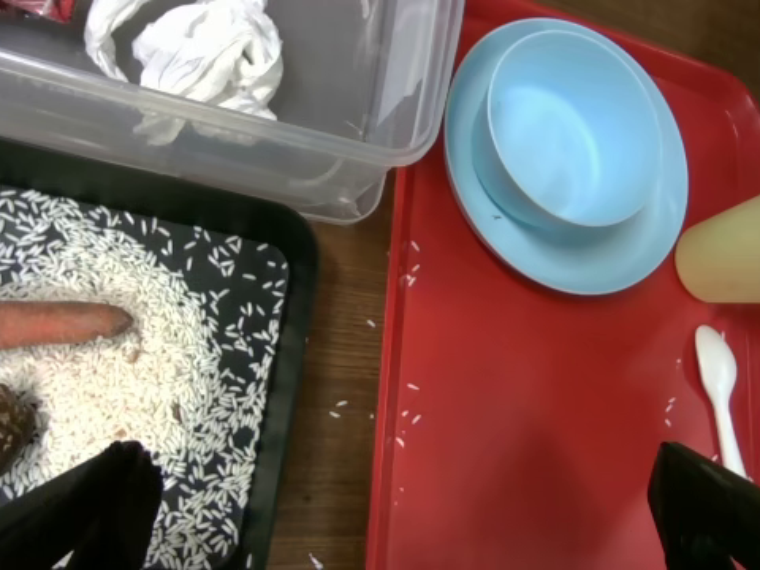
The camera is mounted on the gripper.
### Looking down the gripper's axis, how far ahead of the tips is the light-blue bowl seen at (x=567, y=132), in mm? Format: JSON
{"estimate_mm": 290}

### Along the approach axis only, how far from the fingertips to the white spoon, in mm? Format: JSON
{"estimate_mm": 225}

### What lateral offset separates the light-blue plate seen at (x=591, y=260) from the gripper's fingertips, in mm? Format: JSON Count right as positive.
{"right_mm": 124}

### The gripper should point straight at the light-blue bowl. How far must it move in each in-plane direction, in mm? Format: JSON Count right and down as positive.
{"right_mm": 112, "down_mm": -13}

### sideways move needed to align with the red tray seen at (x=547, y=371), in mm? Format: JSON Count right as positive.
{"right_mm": 89}

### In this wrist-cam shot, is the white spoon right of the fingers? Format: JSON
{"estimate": true}

